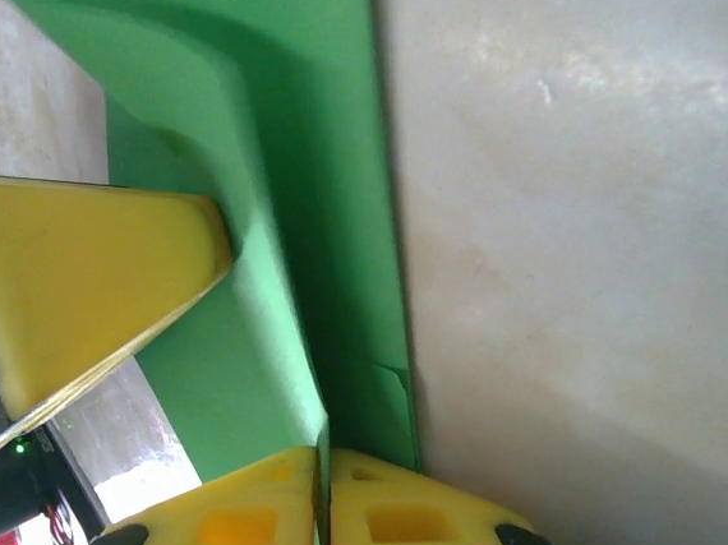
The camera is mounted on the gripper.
<question>Needed: the hand-frame displacement taking the fingertips to the green paper @ <295, 31>. Answer in inches.</question>
<answer>left 0.2, up 2.9, forward 0.5</answer>
